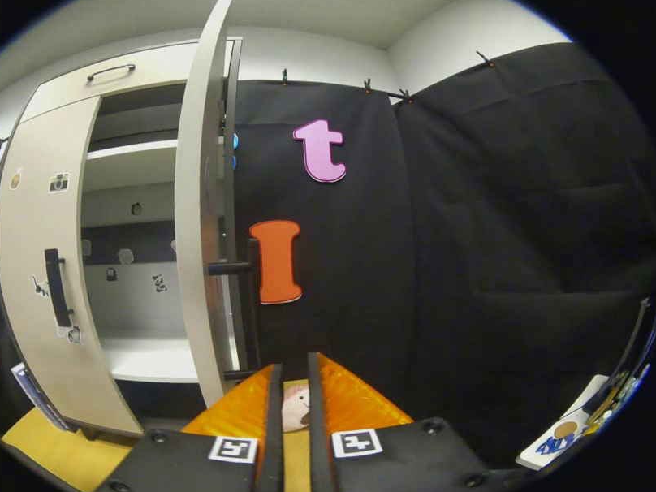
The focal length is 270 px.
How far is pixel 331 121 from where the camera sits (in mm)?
415

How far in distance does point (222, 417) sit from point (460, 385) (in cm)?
45.5

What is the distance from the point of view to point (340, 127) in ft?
1.381

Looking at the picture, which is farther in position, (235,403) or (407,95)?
(407,95)

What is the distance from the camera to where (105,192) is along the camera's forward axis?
0.714ft

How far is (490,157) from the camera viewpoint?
333 mm

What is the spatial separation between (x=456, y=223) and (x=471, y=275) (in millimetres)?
99

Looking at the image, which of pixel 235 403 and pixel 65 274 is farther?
pixel 65 274

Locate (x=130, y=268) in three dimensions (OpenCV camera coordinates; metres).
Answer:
(-0.226, 0.028, 0.236)

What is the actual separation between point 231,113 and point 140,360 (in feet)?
0.808

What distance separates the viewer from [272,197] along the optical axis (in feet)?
1.244

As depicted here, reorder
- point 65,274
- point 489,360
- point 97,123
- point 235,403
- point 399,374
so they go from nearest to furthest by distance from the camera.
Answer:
point 235,403, point 65,274, point 97,123, point 489,360, point 399,374

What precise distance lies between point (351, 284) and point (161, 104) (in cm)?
38.5

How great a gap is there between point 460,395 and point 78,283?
1.835 feet

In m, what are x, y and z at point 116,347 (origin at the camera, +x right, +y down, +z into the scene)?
(-0.207, 0.116, 0.176)

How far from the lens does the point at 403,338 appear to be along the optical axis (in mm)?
448

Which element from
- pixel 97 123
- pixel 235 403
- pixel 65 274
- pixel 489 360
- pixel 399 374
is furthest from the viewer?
pixel 399 374

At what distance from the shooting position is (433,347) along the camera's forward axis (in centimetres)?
41.8

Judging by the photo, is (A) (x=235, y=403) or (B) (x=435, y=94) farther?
(B) (x=435, y=94)

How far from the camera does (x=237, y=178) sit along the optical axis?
1.173 ft

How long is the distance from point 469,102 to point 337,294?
44.7cm

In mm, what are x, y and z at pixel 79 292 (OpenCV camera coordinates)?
(-174, 37, 118)

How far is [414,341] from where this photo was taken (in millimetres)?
453
